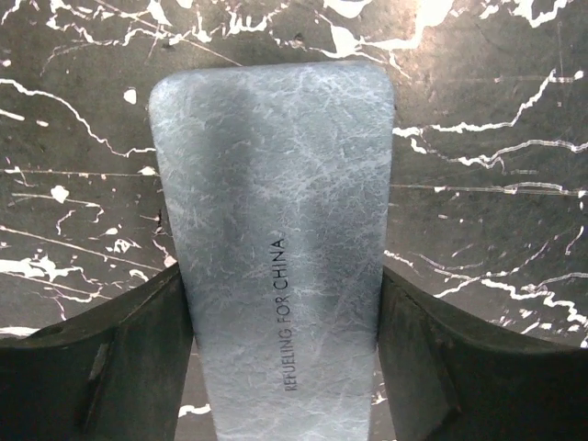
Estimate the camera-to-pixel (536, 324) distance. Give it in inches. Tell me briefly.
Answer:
Relative to the camera, pixel (536, 324) sits at a depth of 6.8 in.
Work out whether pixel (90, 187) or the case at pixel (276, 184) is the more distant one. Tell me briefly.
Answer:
Looking at pixel (90, 187) and the case at pixel (276, 184), the one further back is pixel (90, 187).
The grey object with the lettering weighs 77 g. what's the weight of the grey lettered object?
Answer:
77 g
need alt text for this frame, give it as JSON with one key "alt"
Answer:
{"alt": "Wrist camera view of a grey, round-cornered object with printed text between two dark gripper fingers above a black marbled surface"}
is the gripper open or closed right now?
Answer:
The fingers are parted, with the grey object between them, so it isn't fully closed.
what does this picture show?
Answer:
A long grey object with rounded corners and printed lettering sits between two dark gripper fingers, over a black surface with white marble-like veins.
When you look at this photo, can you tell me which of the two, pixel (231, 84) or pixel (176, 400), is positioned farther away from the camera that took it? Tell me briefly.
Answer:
Of the two, pixel (231, 84) and pixel (176, 400), the farther is pixel (176, 400).
